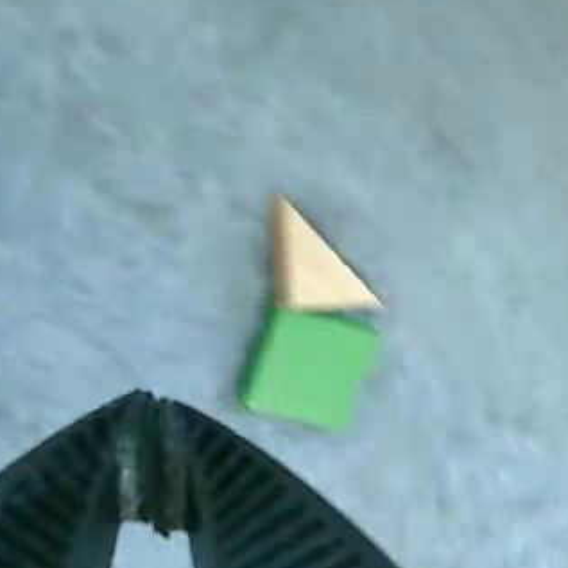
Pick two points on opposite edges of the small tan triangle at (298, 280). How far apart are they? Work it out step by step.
True span ~ 2.5 cm
Edge pixels: (274, 303), (332, 249)
Span in pixels = sqrt((332 - 274)**2 + (303 - 249)**2) = 79 px
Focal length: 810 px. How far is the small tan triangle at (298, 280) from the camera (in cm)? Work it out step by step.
Distance = focal length * true span / span in pixels = 810 * 2.5 / 79 = 25.6 cm
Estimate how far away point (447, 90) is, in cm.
24.9
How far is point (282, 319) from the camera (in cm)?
25.0
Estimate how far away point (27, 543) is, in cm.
9.2
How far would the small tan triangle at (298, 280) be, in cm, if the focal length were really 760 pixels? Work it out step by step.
Distance = focal length * true span / span in pixels = 760 * 2.5 / 79 = 24.1 cm
